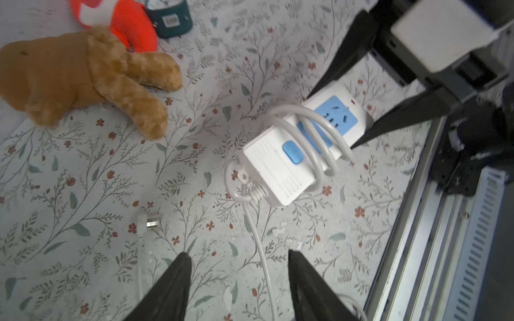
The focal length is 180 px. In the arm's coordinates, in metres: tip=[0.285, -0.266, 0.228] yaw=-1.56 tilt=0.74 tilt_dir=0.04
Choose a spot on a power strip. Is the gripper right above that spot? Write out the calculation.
Power strip: pixel (277, 166)
Spot straight below the gripper: (248, 226)
Gap right in the picture ≈ 0.027 m
Gap up in the picture ≈ 0.058 m
Picture right, in the arm's axes = (cos(yaw), sin(yaw)) = (cos(-1.56), sin(-1.56)) = (0.011, -1.000)
Picture up, in the arm's axes = (-sin(yaw), cos(yaw)) = (1.000, 0.011)
Move = gap right · picture right + gap up · picture up = 0.027 · (0.011, -1.000) + 0.058 · (1.000, 0.011) = (0.058, -0.026) m
Goal = tip + move = (0.285, -0.266) + (0.058, -0.026) = (0.343, -0.292) m
Length of the move = √(0.058² + (-0.026)²) = 0.064 m
Lined up (within 0.02 m)? 0.064 ≥ 0.02, so no
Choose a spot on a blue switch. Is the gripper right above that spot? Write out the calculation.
Blue switch: pixel (293, 152)
Spot straight below the gripper: (248, 226)
Gap right in the picture ≈ 0.042 m
Gap up in the picture ≈ 0.070 m
Picture right, in the arm's axes = (cos(yaw), sin(yaw)) = (cos(-1.56), sin(-1.56)) = (0.011, -1.000)
Picture up, in the arm's axes = (-sin(yaw), cos(yaw)) = (1.000, 0.011)
Move = gap right · picture right + gap up · picture up = 0.042 · (0.011, -1.000) + 0.070 · (1.000, 0.011) = (0.070, -0.041) m
Goal = tip + move = (0.285, -0.266) + (0.070, -0.041) = (0.355, -0.307) m
Length of the move = √(0.070² + (-0.041)²) = 0.081 m
Lined up (within 0.02 m)? 0.081 ≥ 0.02, so no
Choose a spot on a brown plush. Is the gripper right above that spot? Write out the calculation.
Brown plush: pixel (72, 70)
Spot straight below the gripper: (248, 226)
Gap right in the picture ≈ -0.260 m
Gap up in the picture ≈ 0.213 m
Picture right, in the arm's axes = (cos(yaw), sin(yaw)) = (cos(-1.56), sin(-1.56)) = (0.011, -1.000)
Picture up, in the arm's axes = (-sin(yaw), cos(yaw)) = (1.000, 0.011)
Move = gap right · picture right + gap up · picture up = -0.260 · (0.011, -1.000) + 0.213 · (1.000, 0.011) = (0.210, 0.262) m
Goal = tip + move = (0.285, -0.266) + (0.210, 0.262) = (0.495, -0.004) m
Length of the move = √(0.210² + 0.262²) = 0.336 m
Lined up (within 0.02 m)? 0.336 ≥ 0.02, so no
